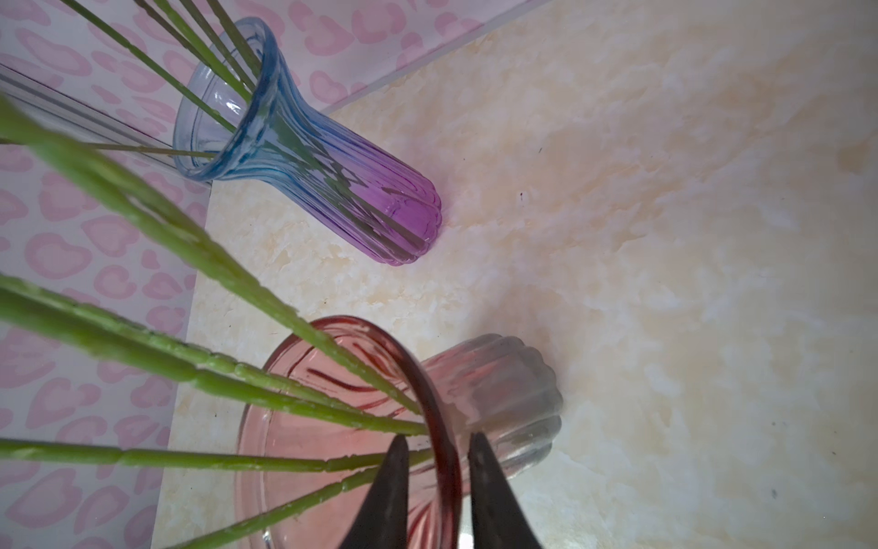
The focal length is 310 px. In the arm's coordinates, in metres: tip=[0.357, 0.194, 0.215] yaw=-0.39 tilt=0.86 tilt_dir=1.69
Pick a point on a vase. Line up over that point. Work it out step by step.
Vase: pixel (288, 145)
Spot straight below the gripper: (549, 393)
Gap right in the picture ≈ -0.115 m
Gap up in the picture ≈ 0.153 m
Picture right, in the arm's axes = (cos(yaw), sin(yaw)) = (cos(-0.39), sin(-0.39)) = (0.925, -0.380)
Picture up, in the arm's axes = (-sin(yaw), cos(yaw)) = (0.380, 0.925)
Move = gap right × picture right + gap up × picture up = -0.115 × (0.925, -0.380) + 0.153 × (0.380, 0.925) = (-0.048, 0.185) m
Target = tip + move = (0.357, 0.194) + (-0.048, 0.185) = (0.309, 0.379) m
Distance to move = √((-0.048)² + 0.185²) = 0.191 m
Lined up before moving (within 0.02 m)? 0.191 ≥ 0.02, so no
